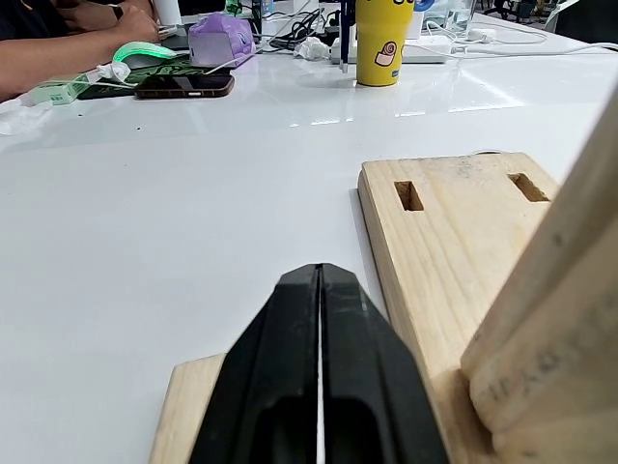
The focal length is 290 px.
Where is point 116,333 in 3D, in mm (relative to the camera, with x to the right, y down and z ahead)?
(-109, 44, 160)

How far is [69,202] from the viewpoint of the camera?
25.3cm

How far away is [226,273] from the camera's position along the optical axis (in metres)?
0.190

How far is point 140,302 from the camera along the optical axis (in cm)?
17.5

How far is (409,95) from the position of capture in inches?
16.54

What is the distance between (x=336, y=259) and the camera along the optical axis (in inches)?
7.68

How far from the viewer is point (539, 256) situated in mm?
76

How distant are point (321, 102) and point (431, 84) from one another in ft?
0.589

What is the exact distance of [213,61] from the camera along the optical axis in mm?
547

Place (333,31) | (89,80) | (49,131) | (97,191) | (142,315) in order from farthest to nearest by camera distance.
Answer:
(333,31) → (89,80) → (49,131) → (97,191) → (142,315)

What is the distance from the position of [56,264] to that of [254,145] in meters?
0.206

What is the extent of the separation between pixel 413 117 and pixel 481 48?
0.401m

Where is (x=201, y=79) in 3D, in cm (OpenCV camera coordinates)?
(-18.6, -28.2, 47.7)

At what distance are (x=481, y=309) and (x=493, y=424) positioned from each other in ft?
0.171

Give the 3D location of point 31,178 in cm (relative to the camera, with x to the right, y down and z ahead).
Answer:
(-28.0, -7.4, 28.6)

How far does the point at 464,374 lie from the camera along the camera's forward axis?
0.114 m

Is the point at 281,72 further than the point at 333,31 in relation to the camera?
No

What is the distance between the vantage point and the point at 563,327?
7.1cm

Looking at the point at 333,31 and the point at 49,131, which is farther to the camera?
the point at 333,31

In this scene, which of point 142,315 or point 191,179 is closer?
point 142,315

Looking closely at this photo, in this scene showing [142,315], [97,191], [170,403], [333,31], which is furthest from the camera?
[333,31]

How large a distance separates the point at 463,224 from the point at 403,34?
1.250 ft

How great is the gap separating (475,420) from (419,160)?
18.9 cm
